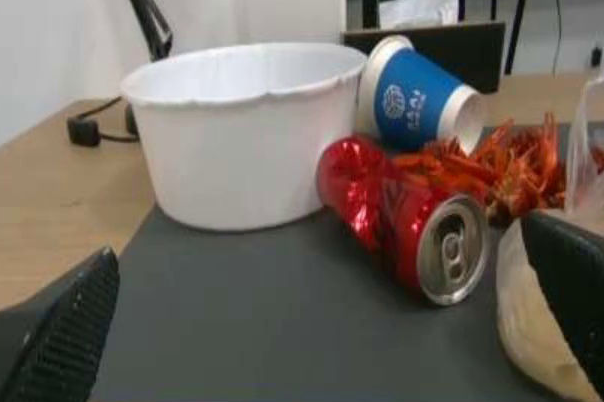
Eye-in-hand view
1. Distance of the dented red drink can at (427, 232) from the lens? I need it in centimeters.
approximately 28.6 cm
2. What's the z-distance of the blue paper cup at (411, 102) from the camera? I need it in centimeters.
approximately 49.9 cm
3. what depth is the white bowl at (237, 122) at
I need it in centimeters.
approximately 36.2 cm
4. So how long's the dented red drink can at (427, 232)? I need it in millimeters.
approximately 133 mm
